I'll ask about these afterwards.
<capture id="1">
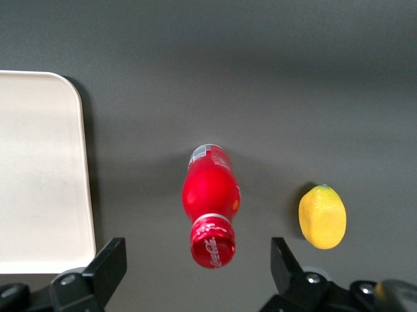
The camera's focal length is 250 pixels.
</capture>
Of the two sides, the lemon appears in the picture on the right.
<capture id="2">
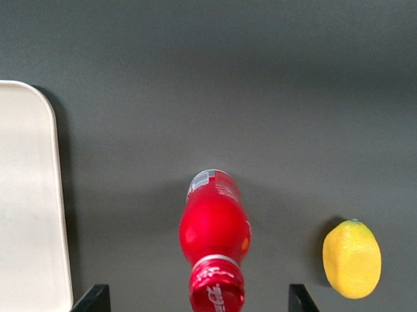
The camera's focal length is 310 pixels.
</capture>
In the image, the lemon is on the right.
